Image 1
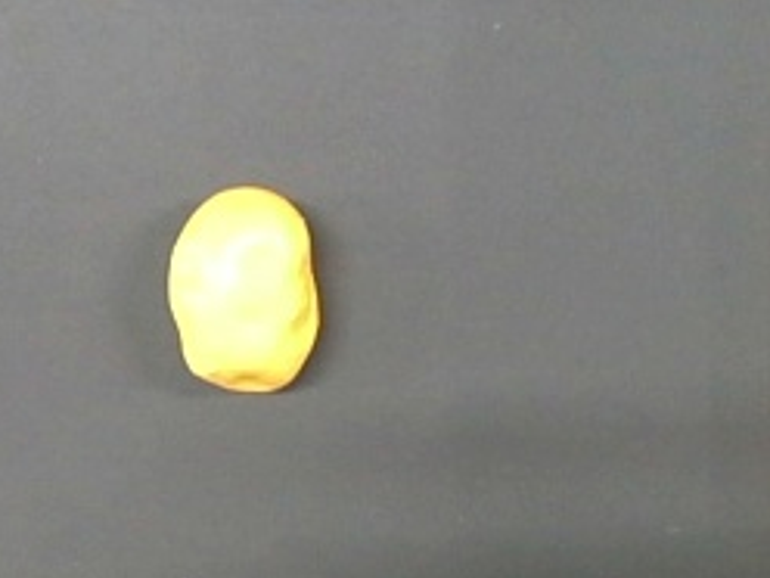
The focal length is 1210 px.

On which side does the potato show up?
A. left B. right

A

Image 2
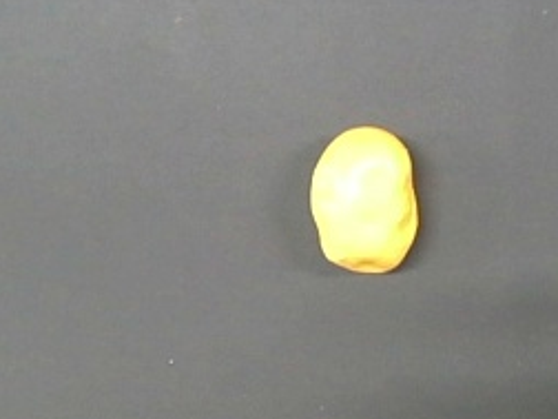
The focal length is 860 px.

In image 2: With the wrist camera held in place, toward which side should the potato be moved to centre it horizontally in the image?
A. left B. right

A

